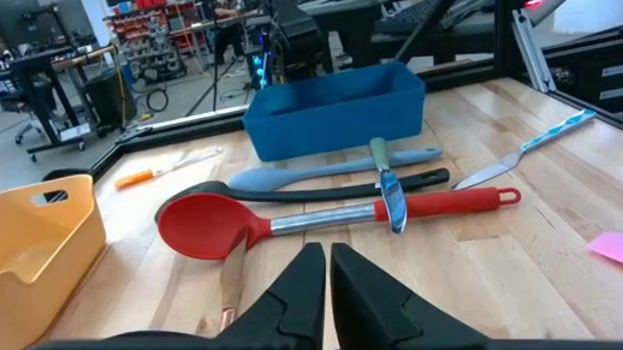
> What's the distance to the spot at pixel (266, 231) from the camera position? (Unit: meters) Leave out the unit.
0.392
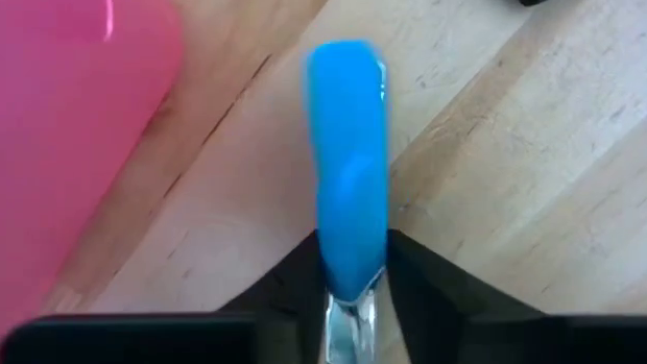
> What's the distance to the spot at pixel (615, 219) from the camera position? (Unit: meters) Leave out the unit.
0.105
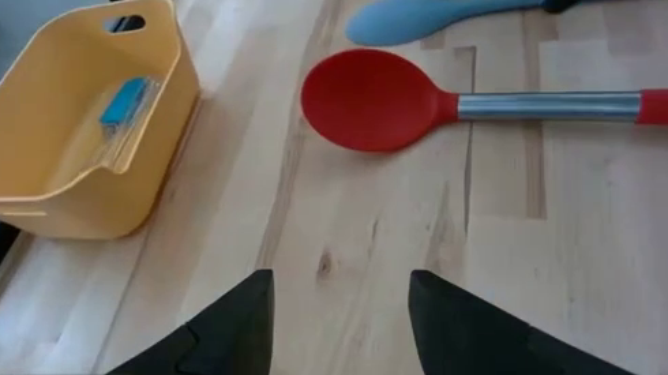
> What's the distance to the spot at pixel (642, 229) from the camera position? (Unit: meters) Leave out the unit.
0.250
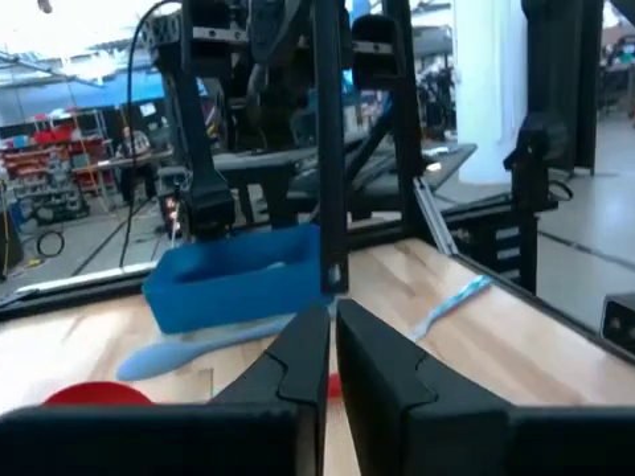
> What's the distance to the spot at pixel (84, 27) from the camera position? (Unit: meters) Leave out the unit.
4.297
